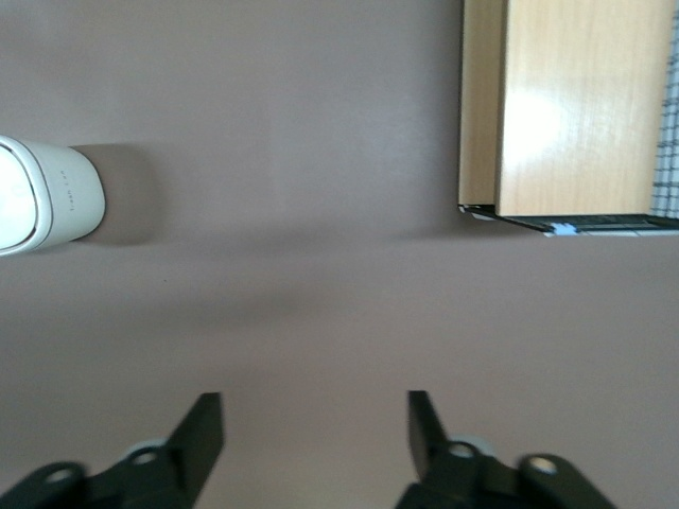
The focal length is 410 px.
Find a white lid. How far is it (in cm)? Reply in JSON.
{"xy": [17, 198], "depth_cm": 43.2}
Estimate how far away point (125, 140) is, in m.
0.55
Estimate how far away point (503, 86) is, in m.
0.40
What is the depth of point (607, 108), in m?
0.40
